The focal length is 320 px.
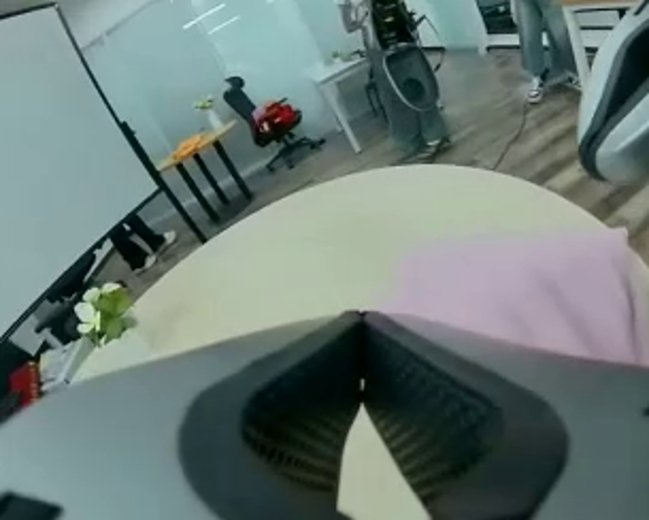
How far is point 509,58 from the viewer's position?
104.90 inches

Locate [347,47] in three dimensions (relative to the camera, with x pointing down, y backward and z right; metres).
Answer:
(-2.398, -3.106, 0.241)

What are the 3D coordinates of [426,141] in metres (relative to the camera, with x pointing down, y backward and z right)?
(-0.827, -2.119, 0.741)

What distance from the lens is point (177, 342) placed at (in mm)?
574

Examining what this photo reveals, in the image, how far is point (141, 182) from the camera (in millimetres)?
1206

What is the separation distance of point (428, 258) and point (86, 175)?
1.196 metres

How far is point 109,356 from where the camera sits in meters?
0.623

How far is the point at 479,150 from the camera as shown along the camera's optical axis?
6.023 feet

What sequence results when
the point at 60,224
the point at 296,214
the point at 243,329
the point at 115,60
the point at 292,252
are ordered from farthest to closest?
the point at 115,60 > the point at 60,224 > the point at 296,214 > the point at 292,252 > the point at 243,329

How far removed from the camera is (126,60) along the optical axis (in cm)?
291.3

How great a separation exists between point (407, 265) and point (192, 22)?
12.535ft

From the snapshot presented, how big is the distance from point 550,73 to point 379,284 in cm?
253.6

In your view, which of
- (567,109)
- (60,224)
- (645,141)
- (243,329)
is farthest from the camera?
(567,109)

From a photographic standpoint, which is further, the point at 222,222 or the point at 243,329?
the point at 222,222

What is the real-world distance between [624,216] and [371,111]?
3.027 metres

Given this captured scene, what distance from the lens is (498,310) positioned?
30.8 cm

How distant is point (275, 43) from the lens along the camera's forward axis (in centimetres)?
301.4

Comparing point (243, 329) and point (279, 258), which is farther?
point (279, 258)

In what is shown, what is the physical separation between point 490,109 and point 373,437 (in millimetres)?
2591

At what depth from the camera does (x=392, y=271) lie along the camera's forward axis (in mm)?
442

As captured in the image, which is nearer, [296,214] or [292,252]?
[292,252]

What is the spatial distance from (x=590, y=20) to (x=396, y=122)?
6.942 ft

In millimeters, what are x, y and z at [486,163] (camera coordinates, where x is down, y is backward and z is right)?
(-542, -1724, 979)
